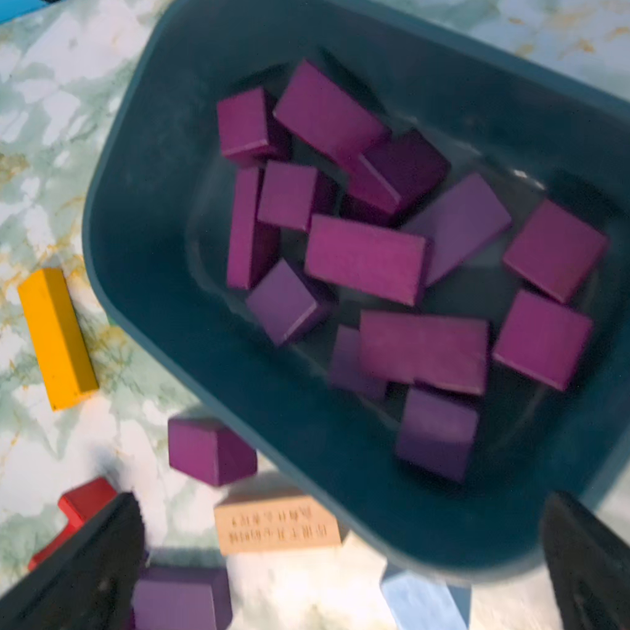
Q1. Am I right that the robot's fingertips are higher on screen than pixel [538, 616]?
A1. yes

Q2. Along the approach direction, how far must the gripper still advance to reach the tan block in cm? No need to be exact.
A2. 8

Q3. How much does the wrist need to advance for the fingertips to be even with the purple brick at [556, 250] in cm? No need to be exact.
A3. 9

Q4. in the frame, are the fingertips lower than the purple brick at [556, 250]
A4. yes

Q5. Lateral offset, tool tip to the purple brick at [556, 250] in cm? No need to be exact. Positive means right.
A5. +9

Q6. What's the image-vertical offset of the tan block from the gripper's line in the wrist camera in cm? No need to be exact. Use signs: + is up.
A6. -11

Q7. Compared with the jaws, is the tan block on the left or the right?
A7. left

